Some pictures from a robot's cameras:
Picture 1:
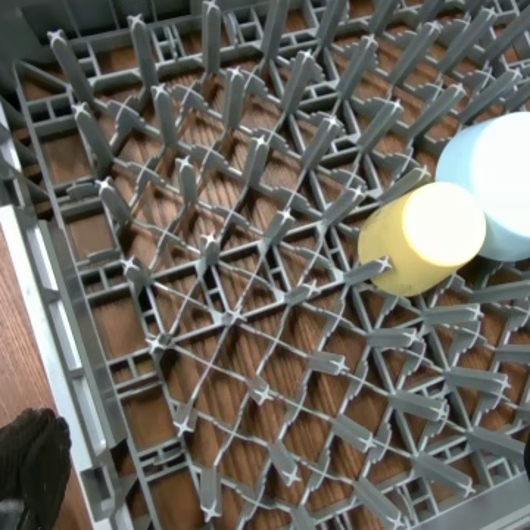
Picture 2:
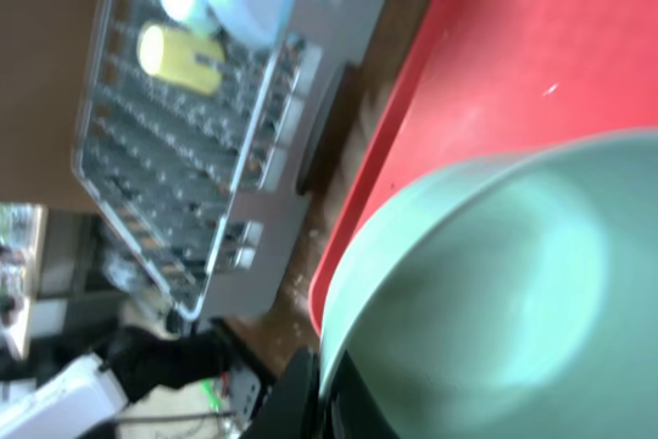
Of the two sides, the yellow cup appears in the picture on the left.
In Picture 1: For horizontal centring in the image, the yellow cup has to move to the left.
